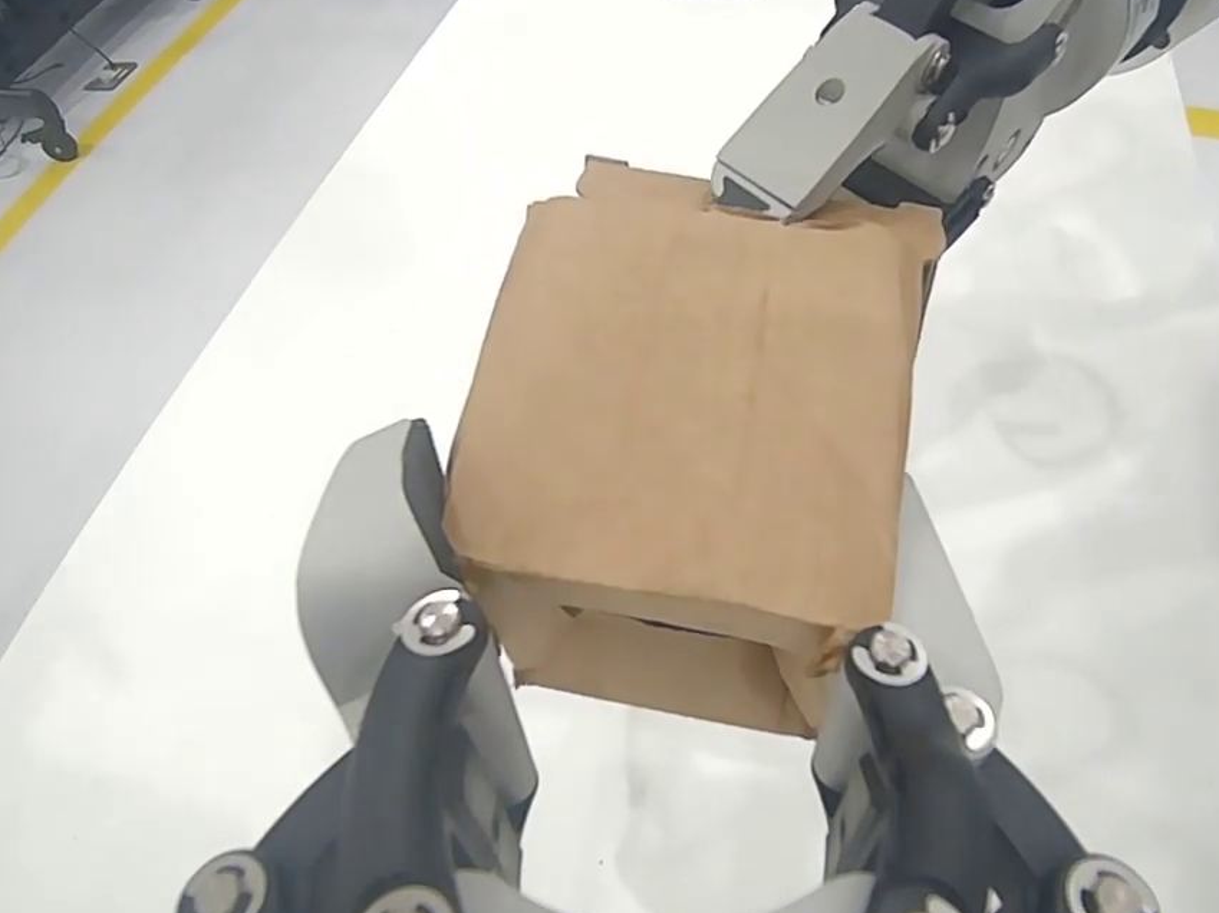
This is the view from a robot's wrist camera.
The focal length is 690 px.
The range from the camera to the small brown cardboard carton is 4 inches.
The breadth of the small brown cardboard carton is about 3 inches.
